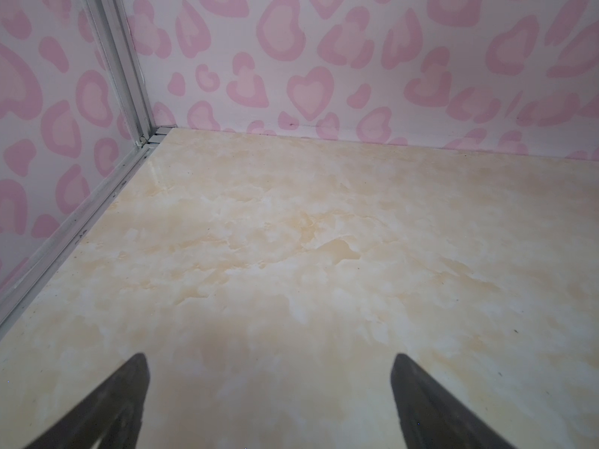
Prompt: What's the distance to the spot at pixel (x=556, y=190) from the camera position?
Response: approximately 37.4 cm

Prompt: What's the distance to the spot at pixel (x=491, y=119) from the camera position?
Response: approximately 43.9 cm

Prompt: What's the distance to the spot at pixel (x=69, y=137) from the camera position?
Response: approximately 29.6 cm

Prompt: What's the distance to the spot at pixel (x=384, y=238) from the camera position?
Response: approximately 27.8 cm

Prompt: What's the distance to the spot at pixel (x=137, y=415) from the camera position?
Response: approximately 8.0 cm

Prompt: What's the distance to the spot at pixel (x=187, y=184) from the camera position?
Response: approximately 30.6 cm

Prompt: Need depth of the spot at pixel (x=203, y=177) from the camera.
Response: approximately 31.9 cm

